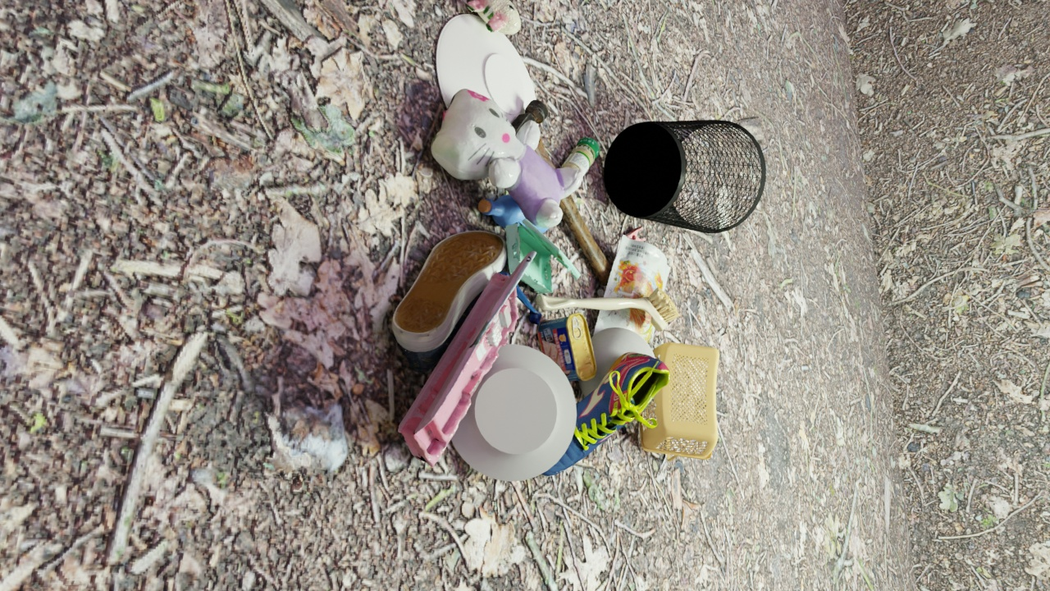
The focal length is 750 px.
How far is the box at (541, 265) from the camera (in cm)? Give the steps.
Edges: (518, 222), (576, 279)
Actual size parallel to the image plane ≈ 11.3 cm
Size in pixels = √((576 - 518)² + (279 - 222)²) = 81 px
Depth = focal length · actual size / size in pixels = 750 · 11.3 / 81 = 104.6 cm
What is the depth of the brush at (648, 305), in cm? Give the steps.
Edges: (537, 295), (676, 318)
Actual size parallel to the image plane ≈ 21.9 cm
Size in pixels = √((676 - 537)² + (318 - 295)²) = 141 px
Depth = focal length · actual size / size in pixels = 750 · 21.9 / 141 = 116.5 cm
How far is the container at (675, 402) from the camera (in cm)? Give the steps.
Edges: (679, 343), (679, 456)
Actual size parallel to the image plane ≈ 19.6 cm
Size in pixels = 456 - 343 = 113 px
Depth = focal length · actual size / size in pixels = 750 · 19.6 / 113 = 130.1 cm
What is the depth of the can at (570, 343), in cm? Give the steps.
Edges: (571, 314), (571, 381)
Actual size parallel to the image plane ≈ 9.9 cm
Size in pixels = 381 - 314 = 67 px
Depth = focal length · actual size / size in pixels = 750 · 9.9 / 67 = 110.8 cm
